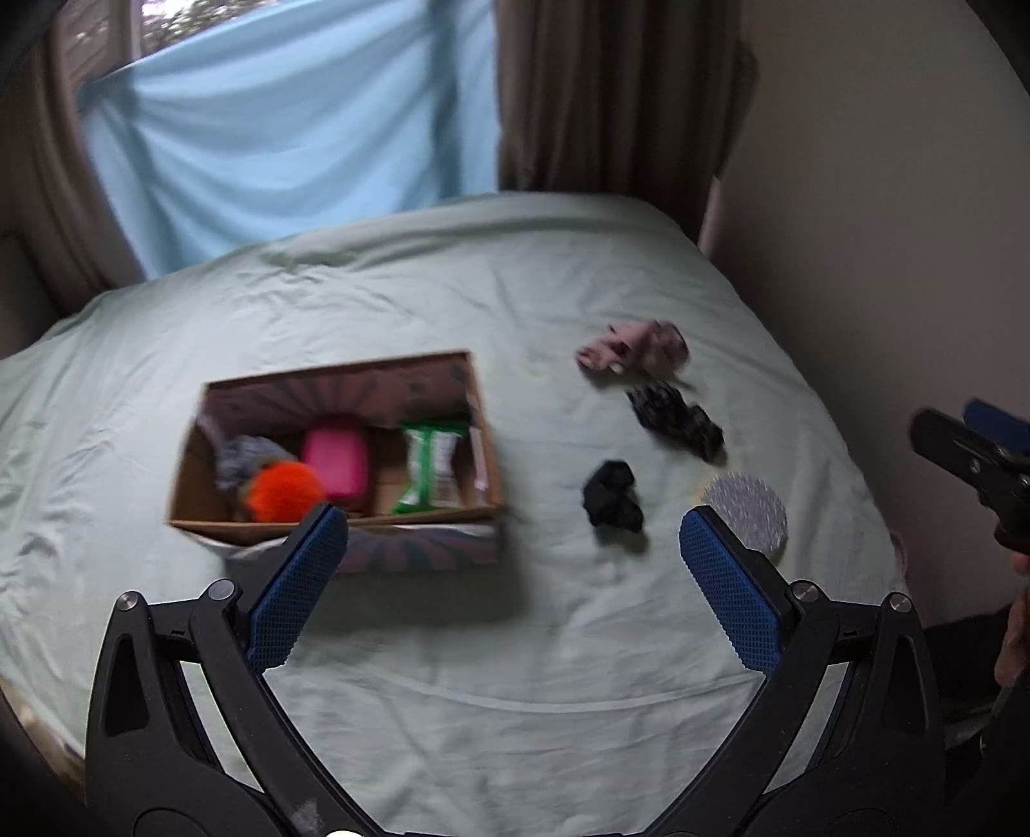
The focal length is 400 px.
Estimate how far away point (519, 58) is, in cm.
56.3
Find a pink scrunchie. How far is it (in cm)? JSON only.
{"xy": [635, 345], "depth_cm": 46.6}
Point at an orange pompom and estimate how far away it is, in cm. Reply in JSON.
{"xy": [284, 493], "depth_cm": 29.3}
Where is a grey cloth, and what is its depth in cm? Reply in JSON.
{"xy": [242, 454], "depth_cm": 31.6}
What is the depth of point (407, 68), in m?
0.69
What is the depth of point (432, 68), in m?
0.70
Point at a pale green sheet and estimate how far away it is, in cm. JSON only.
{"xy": [451, 284], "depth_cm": 61.6}
